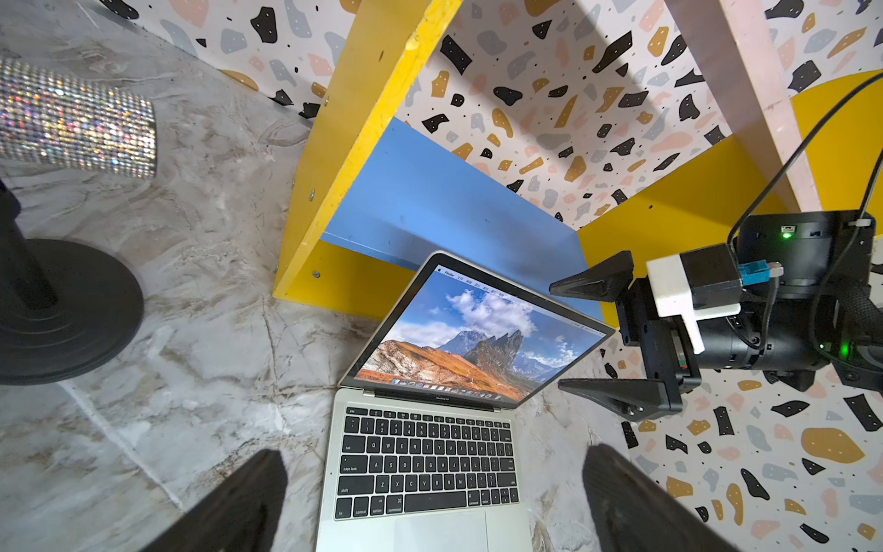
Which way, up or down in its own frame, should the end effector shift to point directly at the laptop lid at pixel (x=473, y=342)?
Down.
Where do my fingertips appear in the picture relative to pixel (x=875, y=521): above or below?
Above.
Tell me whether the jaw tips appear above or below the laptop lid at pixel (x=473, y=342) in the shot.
Below.
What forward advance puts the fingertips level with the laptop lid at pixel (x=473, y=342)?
21.4 cm.
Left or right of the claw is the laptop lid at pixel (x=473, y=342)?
Right.
